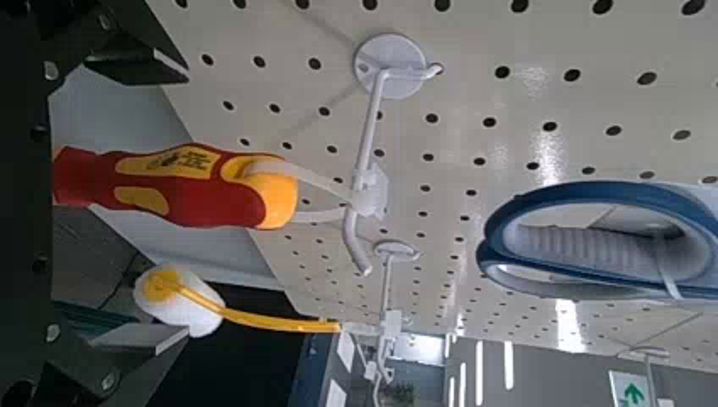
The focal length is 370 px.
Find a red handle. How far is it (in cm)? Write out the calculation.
Location: (170, 183)
Edges: (173, 222), (177, 146)
Size in pixels = √((177 - 173)² + (222 - 146)²) = 76 px
True size ≈ 2.7 cm
Distance from the camera = focal length · true size / size in pixels = 370 · 2.7 / 76 = 13.1 cm
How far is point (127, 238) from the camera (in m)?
0.52
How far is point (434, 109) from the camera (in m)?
0.18
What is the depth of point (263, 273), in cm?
51.9
